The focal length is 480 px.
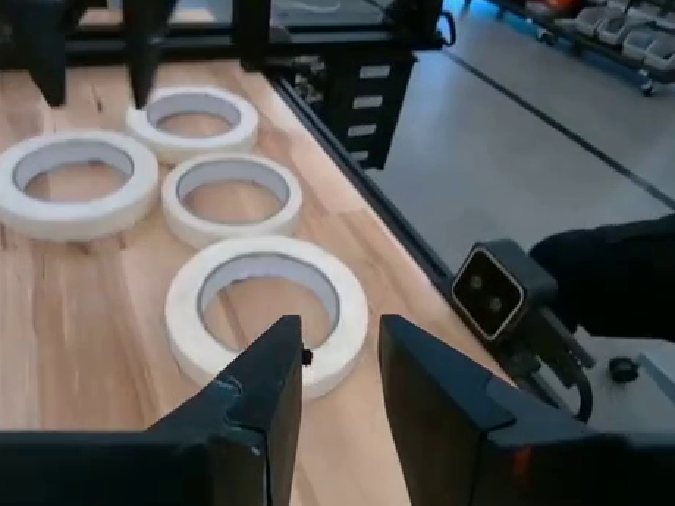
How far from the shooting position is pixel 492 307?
282mm

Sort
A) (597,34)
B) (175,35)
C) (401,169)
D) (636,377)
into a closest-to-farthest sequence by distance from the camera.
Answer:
(175,35) < (636,377) < (401,169) < (597,34)

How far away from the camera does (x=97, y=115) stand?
41.6 cm

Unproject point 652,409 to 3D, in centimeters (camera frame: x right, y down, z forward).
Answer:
(81.7, 41.0, 128.7)

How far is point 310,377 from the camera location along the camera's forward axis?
23.6 cm

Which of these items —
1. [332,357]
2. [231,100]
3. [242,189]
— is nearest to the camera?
[332,357]

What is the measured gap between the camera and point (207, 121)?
17.30 inches

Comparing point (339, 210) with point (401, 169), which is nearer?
point (339, 210)

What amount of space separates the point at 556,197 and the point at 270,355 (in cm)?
209.7

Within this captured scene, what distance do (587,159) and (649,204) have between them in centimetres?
34.0

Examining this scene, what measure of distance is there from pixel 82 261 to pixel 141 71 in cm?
12.7

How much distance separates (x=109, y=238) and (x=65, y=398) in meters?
0.12

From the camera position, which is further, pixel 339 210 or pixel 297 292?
pixel 339 210

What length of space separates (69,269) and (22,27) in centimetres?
13.6

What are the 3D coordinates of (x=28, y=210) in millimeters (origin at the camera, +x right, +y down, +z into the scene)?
(-197, -27, 288)

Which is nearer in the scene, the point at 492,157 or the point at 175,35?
the point at 175,35

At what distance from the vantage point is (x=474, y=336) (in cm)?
29.9

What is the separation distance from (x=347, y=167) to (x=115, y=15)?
0.36 metres

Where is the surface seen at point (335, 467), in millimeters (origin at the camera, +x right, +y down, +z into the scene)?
(-1, 101, 224)

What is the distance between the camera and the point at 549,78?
117.36 inches

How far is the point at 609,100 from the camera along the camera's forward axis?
9.365ft

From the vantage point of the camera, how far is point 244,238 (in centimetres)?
30.3

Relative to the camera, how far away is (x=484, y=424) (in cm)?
6.2
